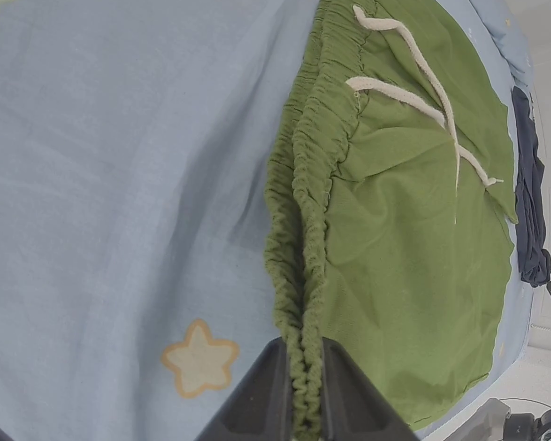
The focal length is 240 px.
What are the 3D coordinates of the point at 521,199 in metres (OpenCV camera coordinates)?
(0.544, -0.043, 0.379)

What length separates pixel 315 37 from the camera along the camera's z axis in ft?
0.412

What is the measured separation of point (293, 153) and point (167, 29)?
86 mm

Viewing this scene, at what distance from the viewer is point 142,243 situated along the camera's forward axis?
3.62 inches

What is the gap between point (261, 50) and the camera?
0.112 m

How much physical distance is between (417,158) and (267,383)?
0.459ft

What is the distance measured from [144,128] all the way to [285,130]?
6.4cm

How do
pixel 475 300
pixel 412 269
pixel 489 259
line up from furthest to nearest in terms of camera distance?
pixel 489 259, pixel 475 300, pixel 412 269

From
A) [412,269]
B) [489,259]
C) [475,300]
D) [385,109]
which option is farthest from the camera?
[489,259]

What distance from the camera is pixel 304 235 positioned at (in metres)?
0.102

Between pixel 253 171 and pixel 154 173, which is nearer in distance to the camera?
pixel 154 173

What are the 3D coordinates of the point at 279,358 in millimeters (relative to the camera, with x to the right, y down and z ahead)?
(0, 46, 76)

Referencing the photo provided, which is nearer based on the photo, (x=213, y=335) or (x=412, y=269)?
(x=213, y=335)

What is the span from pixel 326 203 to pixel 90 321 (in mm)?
114

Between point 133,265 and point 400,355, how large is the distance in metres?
0.175

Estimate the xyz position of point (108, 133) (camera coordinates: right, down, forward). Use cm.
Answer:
(-6.8, -3.4, 8.5)

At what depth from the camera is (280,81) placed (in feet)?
0.392

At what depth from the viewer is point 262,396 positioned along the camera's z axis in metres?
0.061

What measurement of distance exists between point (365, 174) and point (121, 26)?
0.458ft

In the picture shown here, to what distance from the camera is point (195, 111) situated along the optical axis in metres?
0.100

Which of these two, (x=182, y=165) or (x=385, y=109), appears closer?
(x=182, y=165)

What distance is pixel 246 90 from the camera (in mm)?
110

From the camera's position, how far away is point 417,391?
0.168 metres
